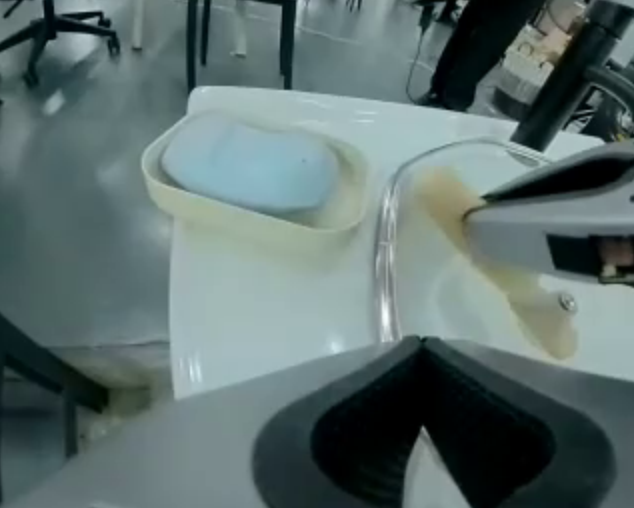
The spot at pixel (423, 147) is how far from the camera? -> I'd say 217 millimetres.
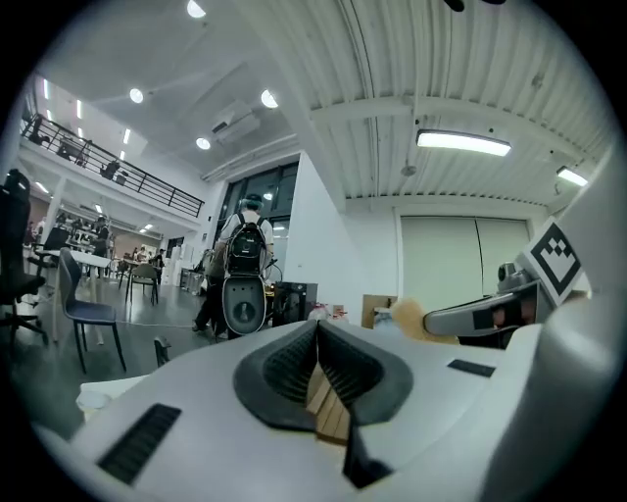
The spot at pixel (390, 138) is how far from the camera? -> I'd say 1348 millimetres.
